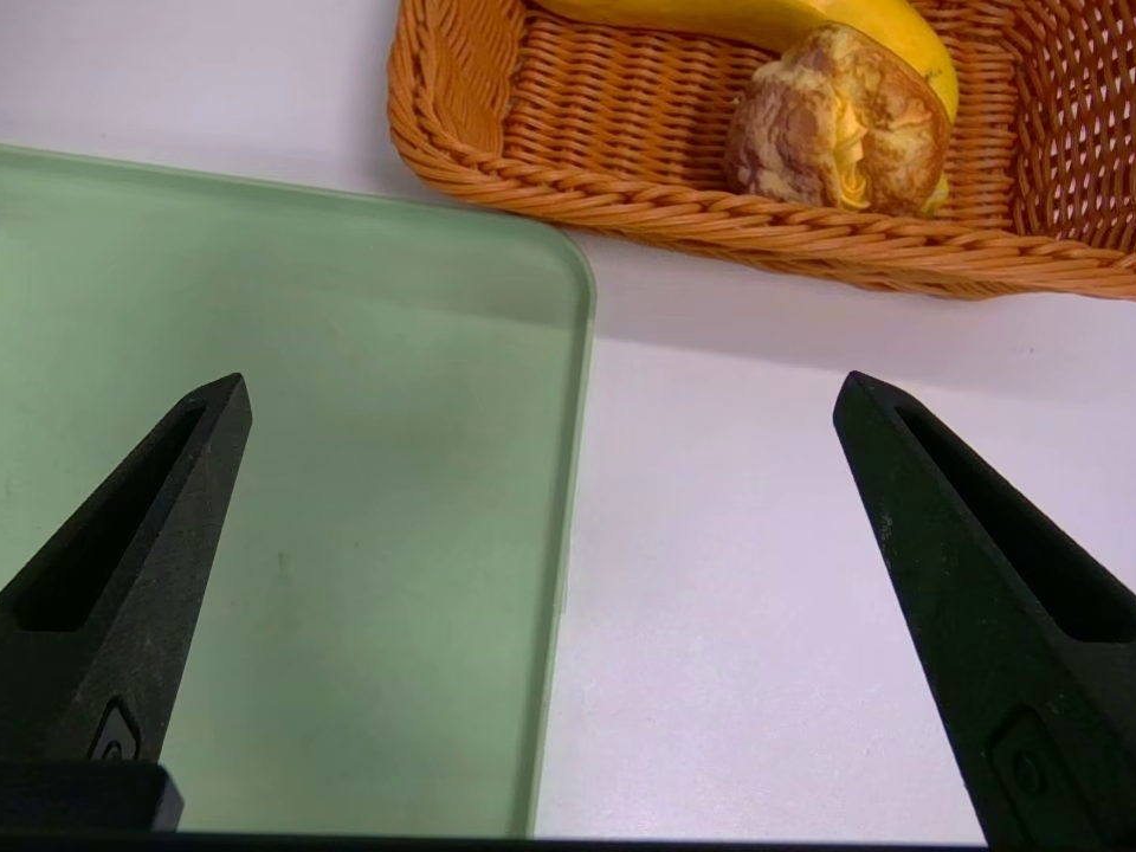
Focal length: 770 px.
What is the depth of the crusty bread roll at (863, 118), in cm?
26.0
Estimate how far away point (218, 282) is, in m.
0.328
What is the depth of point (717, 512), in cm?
31.2
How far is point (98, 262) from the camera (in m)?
0.328
